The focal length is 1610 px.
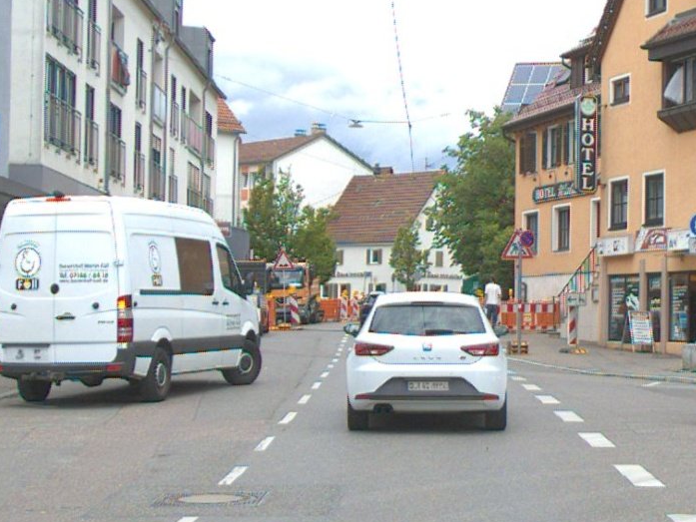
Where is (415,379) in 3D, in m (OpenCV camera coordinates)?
(0.69, 1.15, 16.38)

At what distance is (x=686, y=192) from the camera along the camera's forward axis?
40.4m

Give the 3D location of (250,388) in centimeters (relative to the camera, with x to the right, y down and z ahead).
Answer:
(-147, 185, 2480)

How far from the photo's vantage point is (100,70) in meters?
49.6

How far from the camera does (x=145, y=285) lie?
2135cm

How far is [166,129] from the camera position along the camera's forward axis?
62467mm

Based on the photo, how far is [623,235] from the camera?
4331 cm

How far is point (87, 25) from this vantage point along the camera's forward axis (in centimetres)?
4778

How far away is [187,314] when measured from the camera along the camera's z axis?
22669 mm

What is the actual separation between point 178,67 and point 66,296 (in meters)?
45.7

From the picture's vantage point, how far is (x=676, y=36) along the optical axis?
3999 cm

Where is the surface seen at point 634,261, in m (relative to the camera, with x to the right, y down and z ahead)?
(7.74, 0.03, 43.06)

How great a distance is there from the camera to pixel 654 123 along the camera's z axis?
42132mm

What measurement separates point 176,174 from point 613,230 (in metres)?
26.1
